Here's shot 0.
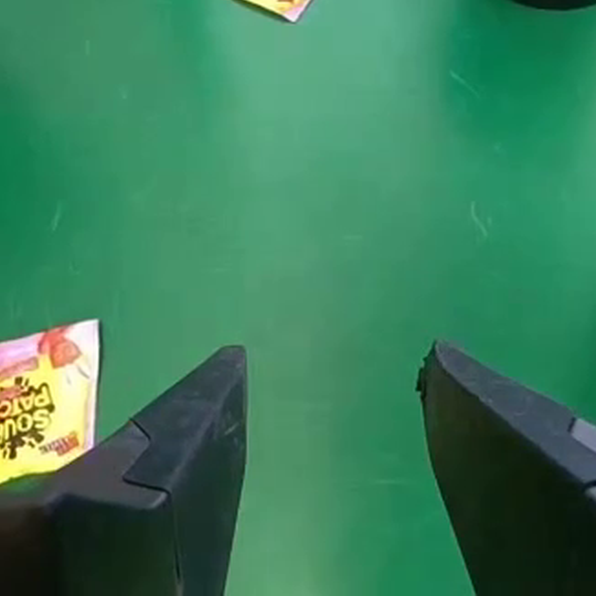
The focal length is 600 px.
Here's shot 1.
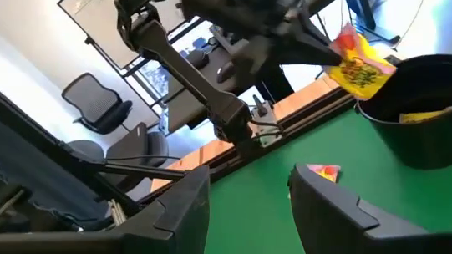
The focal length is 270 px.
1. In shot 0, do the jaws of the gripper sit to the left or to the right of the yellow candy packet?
right
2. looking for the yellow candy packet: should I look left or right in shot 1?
right
